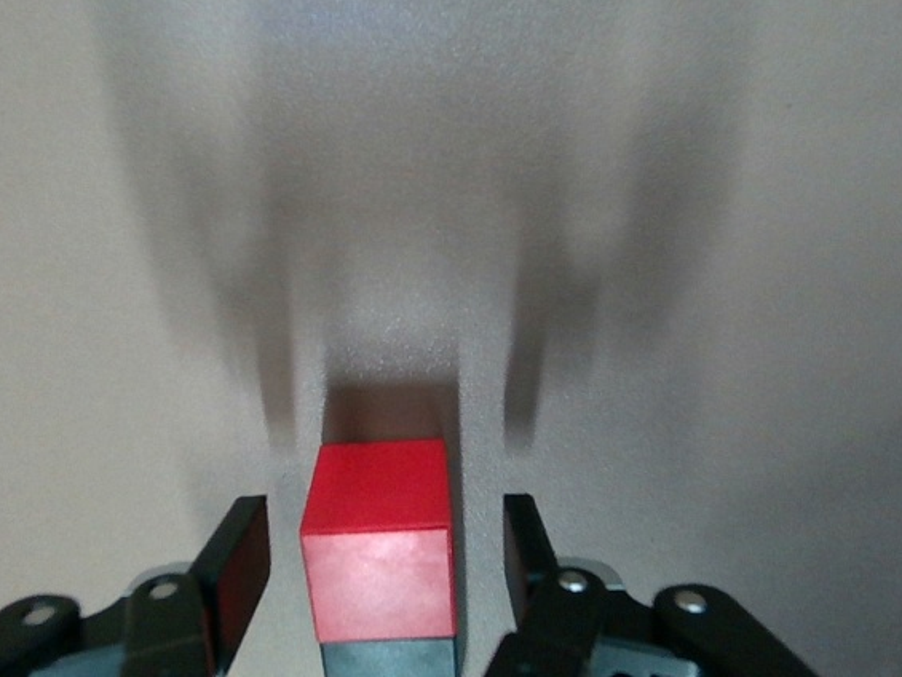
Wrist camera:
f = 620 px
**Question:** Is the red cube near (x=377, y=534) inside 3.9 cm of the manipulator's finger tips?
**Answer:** Yes

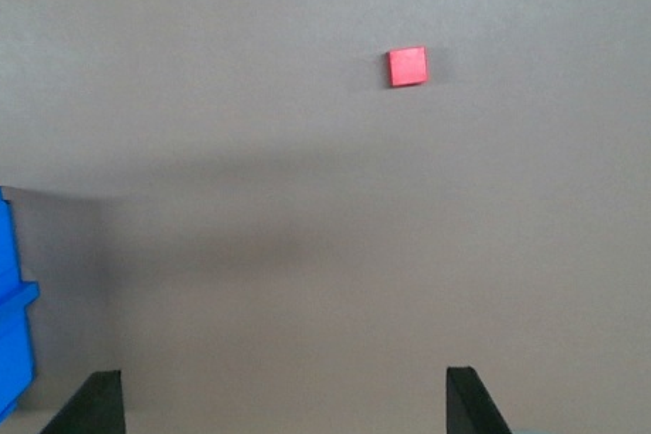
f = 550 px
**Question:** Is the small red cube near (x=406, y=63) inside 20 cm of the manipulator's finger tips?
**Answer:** No

